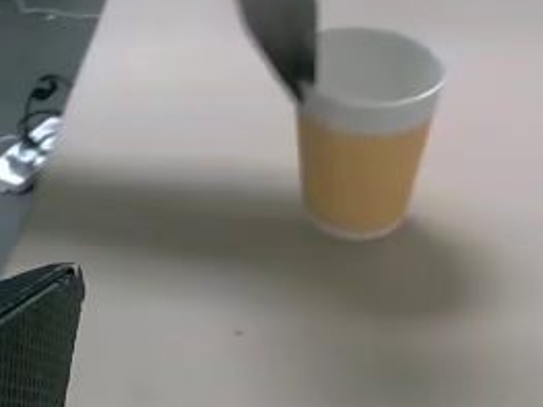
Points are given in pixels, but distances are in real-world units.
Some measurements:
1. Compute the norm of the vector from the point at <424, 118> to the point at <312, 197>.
Measured point to point, the point at <424, 118> and the point at <312, 197> are 70 mm apart.
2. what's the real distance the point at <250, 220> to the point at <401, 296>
distance from the point at <250, 220> to the point at <401, 296> is roughly 86 mm
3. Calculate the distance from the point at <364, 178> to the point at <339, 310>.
distance from the point at <364, 178> to the point at <339, 310> is roughly 65 mm
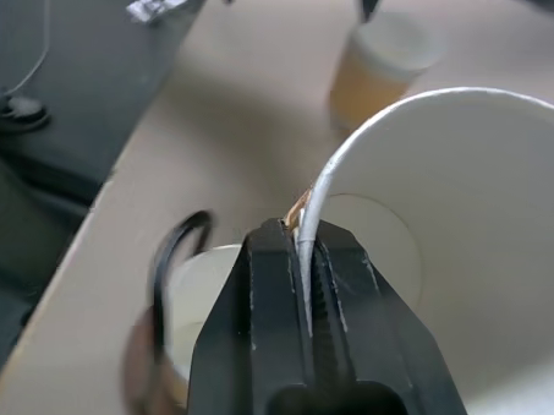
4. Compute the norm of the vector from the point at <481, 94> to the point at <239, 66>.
Measured point to point, the point at <481, 94> and the point at <239, 66> are 353 mm apart.
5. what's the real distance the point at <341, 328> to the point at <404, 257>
distance from the point at <341, 328> to the point at <404, 257> is roughly 91 mm
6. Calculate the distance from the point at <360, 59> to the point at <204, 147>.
distance from the point at <360, 59> to the point at <204, 147> is roughly 136 mm
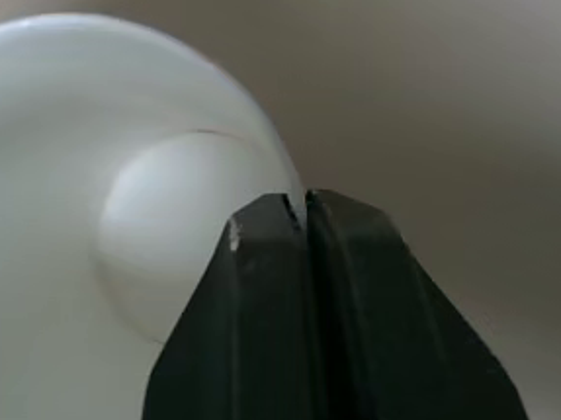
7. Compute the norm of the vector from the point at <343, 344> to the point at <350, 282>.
Measured point to point, the point at <343, 344> and the point at <350, 282> are 6 mm apart.
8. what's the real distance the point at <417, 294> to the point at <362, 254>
distance from the point at <417, 294> to the point at <362, 254> is roughly 7 mm
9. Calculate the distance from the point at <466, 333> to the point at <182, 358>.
distance from the point at <466, 333> to the point at <182, 358> is roughly 25 mm
